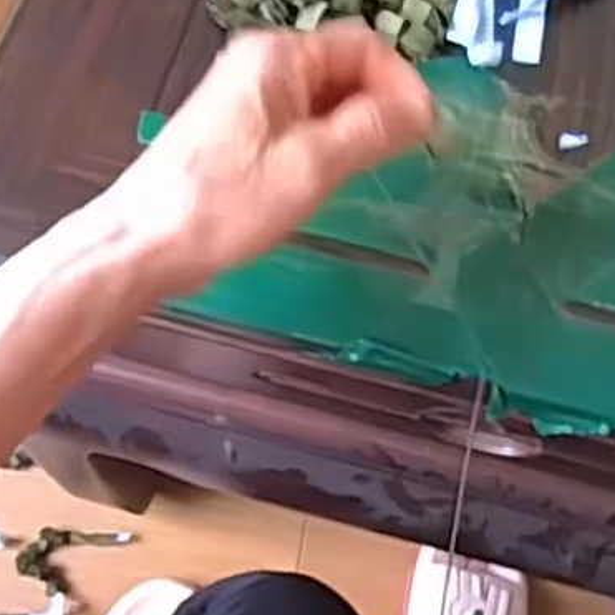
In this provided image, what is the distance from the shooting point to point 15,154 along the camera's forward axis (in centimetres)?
43.7

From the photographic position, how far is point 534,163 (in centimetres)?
43.9

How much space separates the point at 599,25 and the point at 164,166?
0.286m

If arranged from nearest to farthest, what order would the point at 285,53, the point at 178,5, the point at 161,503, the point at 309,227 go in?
1. the point at 285,53
2. the point at 309,227
3. the point at 178,5
4. the point at 161,503

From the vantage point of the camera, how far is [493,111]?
17.70 inches

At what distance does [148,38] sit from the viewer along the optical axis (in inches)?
18.16

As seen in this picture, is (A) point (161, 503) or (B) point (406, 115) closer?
(B) point (406, 115)

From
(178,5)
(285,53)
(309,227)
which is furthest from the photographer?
(178,5)

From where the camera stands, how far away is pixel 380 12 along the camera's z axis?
0.456 metres

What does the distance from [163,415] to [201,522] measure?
394 mm

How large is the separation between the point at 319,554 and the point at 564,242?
1.974 ft

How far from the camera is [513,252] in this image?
42.3 centimetres

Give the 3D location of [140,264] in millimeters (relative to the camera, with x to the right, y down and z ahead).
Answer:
(-52, -14, 291)

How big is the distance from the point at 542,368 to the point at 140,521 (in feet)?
2.080

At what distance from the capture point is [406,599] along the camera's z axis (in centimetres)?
92.3

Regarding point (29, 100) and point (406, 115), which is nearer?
point (406, 115)

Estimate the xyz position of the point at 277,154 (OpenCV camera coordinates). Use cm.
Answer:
(-1.0, -4.9, 29.7)

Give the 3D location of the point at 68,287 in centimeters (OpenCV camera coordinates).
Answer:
(-7.2, -0.7, 28.3)

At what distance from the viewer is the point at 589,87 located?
462 millimetres

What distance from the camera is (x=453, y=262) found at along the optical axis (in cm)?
42.2

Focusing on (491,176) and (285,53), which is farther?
(491,176)

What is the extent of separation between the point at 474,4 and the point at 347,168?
19.9cm

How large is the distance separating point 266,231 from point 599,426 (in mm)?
187
